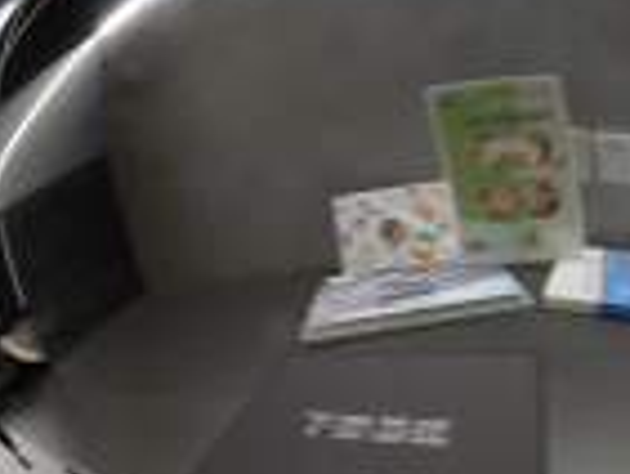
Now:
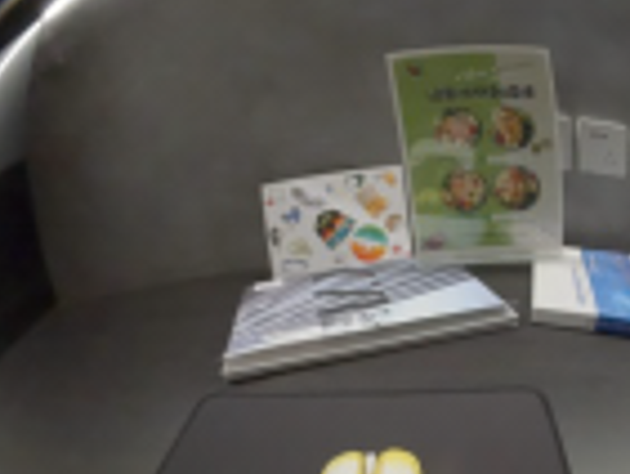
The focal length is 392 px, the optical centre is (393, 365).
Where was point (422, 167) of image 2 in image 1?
[461, 183]
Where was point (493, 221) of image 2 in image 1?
[524, 226]
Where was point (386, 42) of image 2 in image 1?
[425, 76]
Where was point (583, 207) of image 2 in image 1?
[605, 213]
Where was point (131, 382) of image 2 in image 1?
[227, 348]
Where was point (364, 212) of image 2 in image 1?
[419, 220]
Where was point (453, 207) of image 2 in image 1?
[490, 216]
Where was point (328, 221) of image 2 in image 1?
[389, 227]
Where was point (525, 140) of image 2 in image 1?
[544, 157]
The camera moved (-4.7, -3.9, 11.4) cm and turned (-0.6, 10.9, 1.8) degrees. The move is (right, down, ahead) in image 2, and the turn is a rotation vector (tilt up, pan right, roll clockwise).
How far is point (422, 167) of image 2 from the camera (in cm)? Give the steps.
Match in image 1: (461, 183)
Lens distortion: too large to triangulate
Estimated depth ≈ 46.7 cm
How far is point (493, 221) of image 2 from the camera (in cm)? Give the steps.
Match in image 1: (524, 226)
Lens distortion: too large to triangulate
Estimated depth ≈ 49.7 cm
